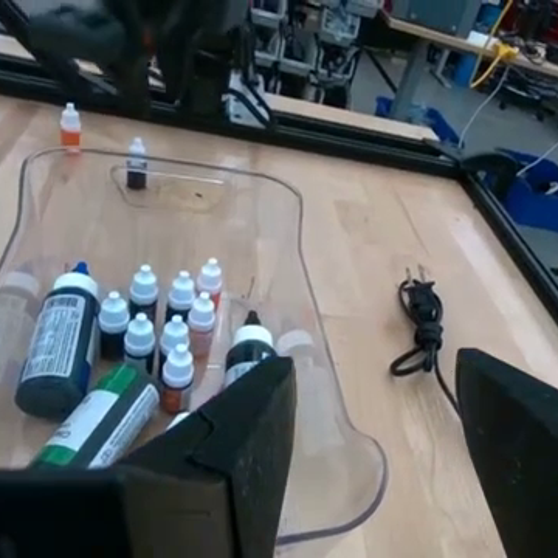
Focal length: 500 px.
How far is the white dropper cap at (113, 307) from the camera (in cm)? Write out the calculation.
Real span ≈ 2.5 cm
Endpoints: (113, 292), (113, 332)
Span in pixels = 332 − 292 = 40 px
Depth = focal length × real span / span in pixels = 500 × 2.5 / 40 = 31.2 cm
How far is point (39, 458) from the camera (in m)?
0.231
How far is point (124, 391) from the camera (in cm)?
26.8
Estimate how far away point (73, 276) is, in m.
0.322
